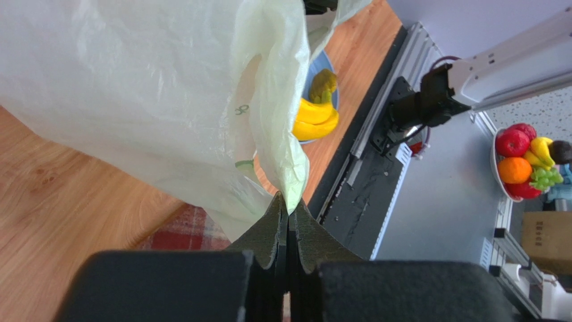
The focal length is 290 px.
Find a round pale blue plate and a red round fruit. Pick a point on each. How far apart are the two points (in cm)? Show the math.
Round pale blue plate: pixel (324, 65), depth ≈ 48.3 cm
Red round fruit: pixel (511, 141), depth ≈ 77.1 cm
Offset across the image ≈ 54.7 cm
Depth offset = 77.1 - 48.3 = 28.8 cm
Distance = √(offset across the image² + depth offset²) = √(54.7² + 28.8²) = 61.8 cm
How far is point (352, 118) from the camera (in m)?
0.537
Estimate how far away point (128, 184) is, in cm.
31.6
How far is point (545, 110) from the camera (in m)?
2.022
